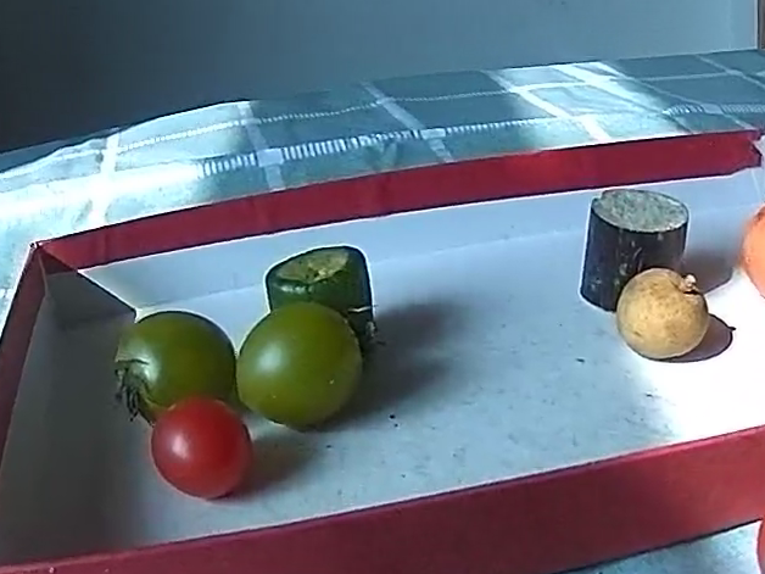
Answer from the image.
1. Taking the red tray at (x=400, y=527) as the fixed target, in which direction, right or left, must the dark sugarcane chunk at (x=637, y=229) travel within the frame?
left
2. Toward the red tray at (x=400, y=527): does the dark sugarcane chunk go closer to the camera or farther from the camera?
closer
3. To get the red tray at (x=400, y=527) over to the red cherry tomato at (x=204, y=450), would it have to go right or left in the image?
left
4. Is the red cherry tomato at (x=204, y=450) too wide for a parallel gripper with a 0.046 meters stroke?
no
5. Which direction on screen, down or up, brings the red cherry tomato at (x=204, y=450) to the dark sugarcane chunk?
up
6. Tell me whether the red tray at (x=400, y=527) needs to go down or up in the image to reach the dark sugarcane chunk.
up
